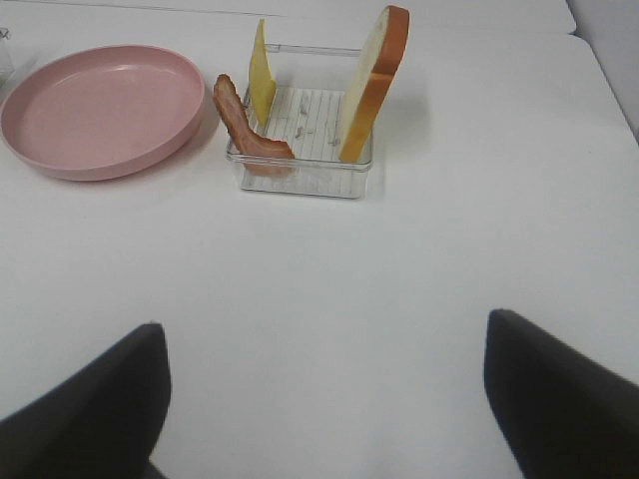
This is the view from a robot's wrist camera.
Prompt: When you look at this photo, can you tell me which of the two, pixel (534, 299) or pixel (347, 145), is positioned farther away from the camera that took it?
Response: pixel (347, 145)

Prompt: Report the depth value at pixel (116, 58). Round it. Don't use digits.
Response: twenty-three inches

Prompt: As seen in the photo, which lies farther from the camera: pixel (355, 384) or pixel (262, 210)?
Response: pixel (262, 210)

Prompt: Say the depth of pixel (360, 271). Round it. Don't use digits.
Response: seventeen inches

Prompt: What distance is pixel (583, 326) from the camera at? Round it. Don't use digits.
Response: sixteen inches

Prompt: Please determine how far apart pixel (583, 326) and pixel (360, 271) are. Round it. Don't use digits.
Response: seven inches

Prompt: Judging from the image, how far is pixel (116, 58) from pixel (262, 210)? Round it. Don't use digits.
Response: eleven inches

